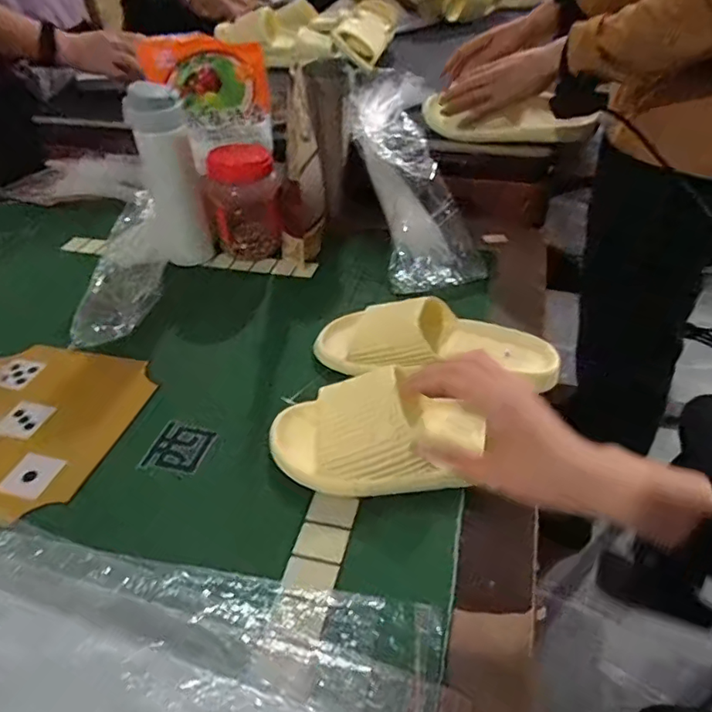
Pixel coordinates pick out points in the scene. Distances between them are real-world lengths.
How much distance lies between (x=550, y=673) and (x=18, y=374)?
91.7cm

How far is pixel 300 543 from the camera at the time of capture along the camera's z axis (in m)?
0.41

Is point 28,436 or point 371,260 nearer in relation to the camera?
point 28,436

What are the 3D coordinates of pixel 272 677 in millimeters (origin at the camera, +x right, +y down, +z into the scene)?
(-51, 199, 327)

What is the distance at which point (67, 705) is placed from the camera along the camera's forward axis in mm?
325

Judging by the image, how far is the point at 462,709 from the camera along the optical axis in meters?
0.32

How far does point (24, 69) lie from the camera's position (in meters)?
1.00

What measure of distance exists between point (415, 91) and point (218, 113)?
39.1 cm

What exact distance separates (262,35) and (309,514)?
1.22 meters

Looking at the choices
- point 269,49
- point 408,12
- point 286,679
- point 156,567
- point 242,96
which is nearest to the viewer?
point 286,679

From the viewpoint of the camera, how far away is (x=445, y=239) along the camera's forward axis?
762 mm

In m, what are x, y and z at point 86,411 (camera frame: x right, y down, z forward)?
(-0.277, 0.057, 0.542)

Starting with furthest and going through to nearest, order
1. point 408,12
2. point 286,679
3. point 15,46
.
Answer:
1. point 408,12
2. point 15,46
3. point 286,679

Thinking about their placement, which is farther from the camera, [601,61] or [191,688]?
[601,61]

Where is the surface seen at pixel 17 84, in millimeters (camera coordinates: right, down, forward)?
(-658, -527, 1026)

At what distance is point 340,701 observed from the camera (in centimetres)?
31.6

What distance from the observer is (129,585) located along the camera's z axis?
37.2cm

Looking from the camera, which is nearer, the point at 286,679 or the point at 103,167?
the point at 286,679

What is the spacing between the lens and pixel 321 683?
32.3 cm

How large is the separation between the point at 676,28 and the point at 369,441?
1.867 feet

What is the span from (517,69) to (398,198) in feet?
0.83

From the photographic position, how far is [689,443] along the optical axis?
978 mm

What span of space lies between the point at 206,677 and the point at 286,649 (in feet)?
0.17
